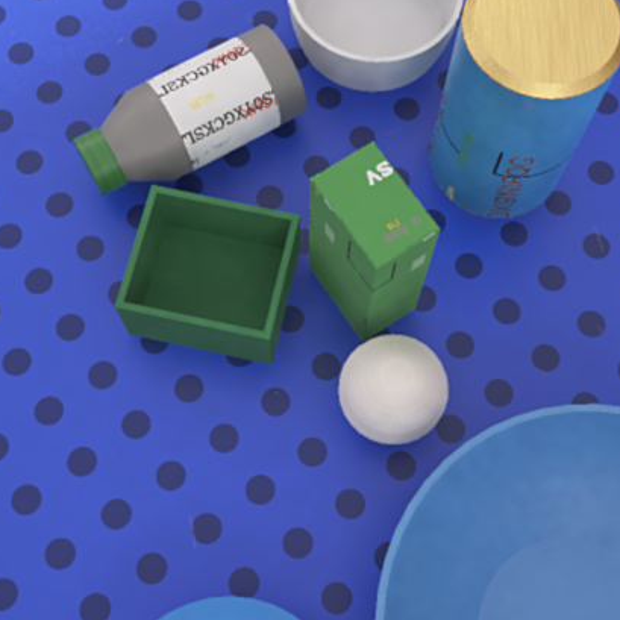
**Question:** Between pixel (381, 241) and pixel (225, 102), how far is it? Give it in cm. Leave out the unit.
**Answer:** 12.6

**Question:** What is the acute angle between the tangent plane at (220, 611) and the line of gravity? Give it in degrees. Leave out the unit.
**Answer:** 90

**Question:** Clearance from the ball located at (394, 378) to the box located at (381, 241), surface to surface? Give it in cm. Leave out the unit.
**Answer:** 0.7

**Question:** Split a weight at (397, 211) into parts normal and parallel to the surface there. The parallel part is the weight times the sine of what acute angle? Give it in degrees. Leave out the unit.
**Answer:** 0

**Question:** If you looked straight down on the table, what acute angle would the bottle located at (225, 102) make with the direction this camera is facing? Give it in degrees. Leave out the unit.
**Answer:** 58

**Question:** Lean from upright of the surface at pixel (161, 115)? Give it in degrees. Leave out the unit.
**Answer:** 76

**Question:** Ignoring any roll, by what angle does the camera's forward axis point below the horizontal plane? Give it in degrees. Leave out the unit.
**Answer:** 71

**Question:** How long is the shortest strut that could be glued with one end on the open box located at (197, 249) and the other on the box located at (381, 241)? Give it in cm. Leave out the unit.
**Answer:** 0.6

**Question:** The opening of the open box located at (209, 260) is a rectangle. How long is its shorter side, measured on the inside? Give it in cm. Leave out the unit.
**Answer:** 5.4

